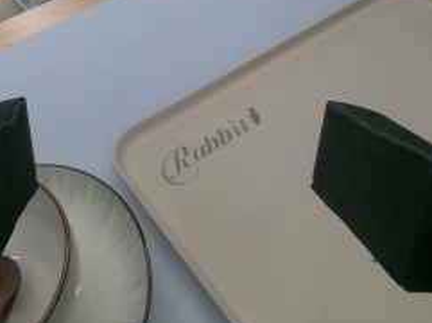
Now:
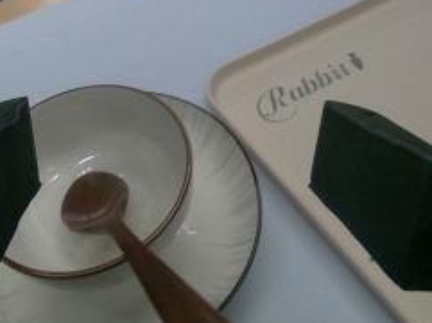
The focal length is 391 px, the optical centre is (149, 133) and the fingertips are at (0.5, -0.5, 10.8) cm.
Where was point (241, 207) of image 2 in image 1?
[136, 283]
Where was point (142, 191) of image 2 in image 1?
[42, 272]
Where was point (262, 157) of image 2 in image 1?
[165, 223]
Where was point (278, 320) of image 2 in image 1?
out of view
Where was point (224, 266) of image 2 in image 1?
out of view
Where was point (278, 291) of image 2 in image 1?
out of view
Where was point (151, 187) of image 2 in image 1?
[50, 265]
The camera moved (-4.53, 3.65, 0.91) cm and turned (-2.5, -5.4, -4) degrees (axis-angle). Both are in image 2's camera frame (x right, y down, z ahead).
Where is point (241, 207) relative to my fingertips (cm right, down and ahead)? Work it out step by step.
Same point in image 1: (136, 283)
Lens distortion: small
With the camera's turn undone = (136, 283) rotated by (2.5, 5.4, 4) degrees = (163, 264)
Parallax in x = 163 - 241 = -78 px
Pixels from centre = 163 - 149 = 14 px
Depth = (focal length × move right - pixels from centre × move ahead) / parallax = (391 × (-4.53) - 14 × 0.91) / (-78) = (-1771.23 - 12.74) / (-78) = -1783.97 / (-78) = 22.9 cm
Right of the camera = (x - centre x) × depth / focal length = (241 - 149) × 22.9 / 391 = 5.4 cm
Down from the camera = (y - centre y) × depth / focal length = (207 - 133) × 22.9 / 391 = 4.3 cm
Offset = (right, down, depth) - fingertips = (5.4, 4.3, 22.9) - (0.5, -0.5, 10.8) = (4.9, 4.8, 12.1) cm
Would closing now pinch that exact spot? no
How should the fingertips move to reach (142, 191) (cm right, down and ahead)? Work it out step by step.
Same point in image 1: (42, 272)
Lens distortion: small
With the camera's turn undone = (42, 272) rotated by (2.5, 5.4, 4) degrees = (73, 244)
Parallax in x = 73 - 142 = -69 px
Pixels from centre = 73 - 149 = -76 px
Depth = (focal length × move right - pixels from centre × move ahead) / parallax = (391 × (-4.53) - (-76) × 0.91) / (-69) = (-1771.23 - (-69.16)) / (-69) = -1702.07 / (-69) = 24.7 cm
Right of the camera = (x - centre x) × depth / focal length = (142 - 149) × 24.7 / 391 = -0.4 cm
Down from the camera = (y - centre y) × depth / focal length = (191 - 133) × 24.7 / 391 = 3.7 cm
Offset = (right, down, depth) - fingertips = (-0.4, 3.7, 24.7) - (0.5, -0.5, 10.8) = (-0.9, 4.2, 13.9) cm
Would closing now pinch that exact spot? no
